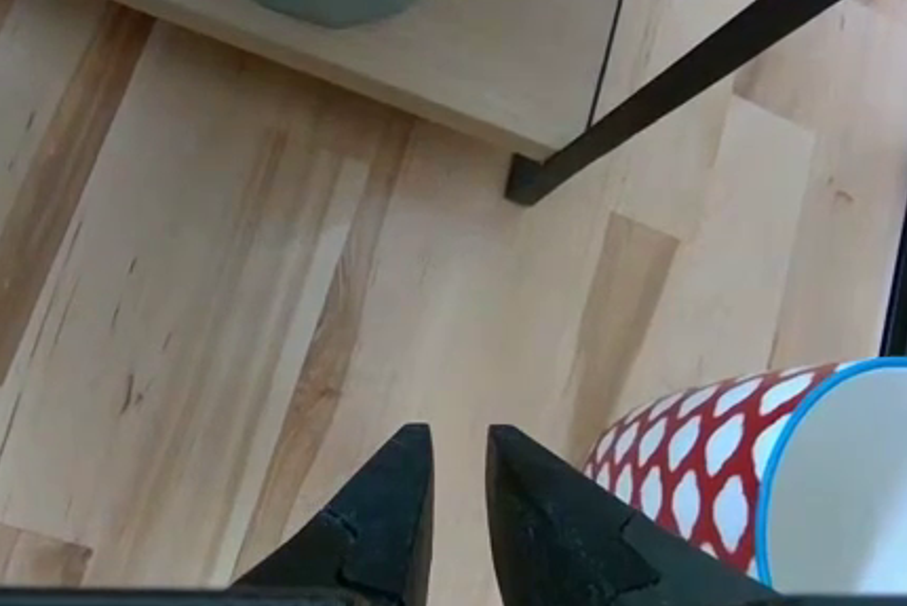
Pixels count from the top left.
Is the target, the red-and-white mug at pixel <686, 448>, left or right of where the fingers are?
Right
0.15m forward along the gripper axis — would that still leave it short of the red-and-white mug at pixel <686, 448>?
No
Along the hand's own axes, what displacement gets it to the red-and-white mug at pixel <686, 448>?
Right by 0.065m, down by 0.035m, forward by 0.065m
